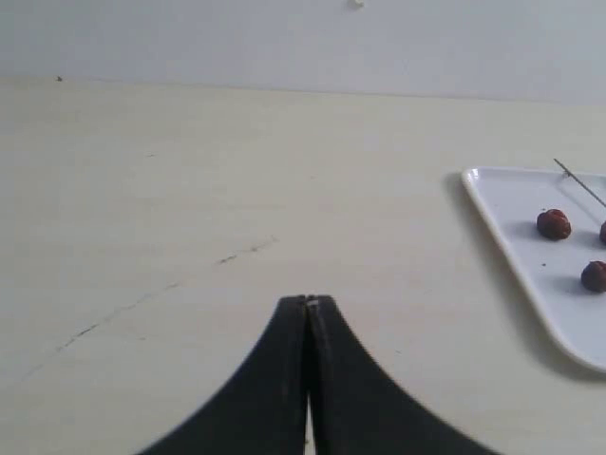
1. Next: pixel (83, 136) or pixel (365, 292), which is closer to the camera?
Pixel (365, 292)
2. Next: pixel (84, 186) or pixel (157, 291), which is closer to the camera?
Pixel (157, 291)
3. Tell me the distance between the camera and pixel (589, 271).
37.7 centimetres
4. How much distance separates the camera from pixel (92, 274)?
35.4 centimetres
5. So how far is pixel (157, 291) from pixel (92, 274)?
5.2 centimetres
6. Pixel (446, 311) — depth?
35.8 centimetres
7. how far is it pixel (84, 186) to pixel (83, 136)
10.4 centimetres
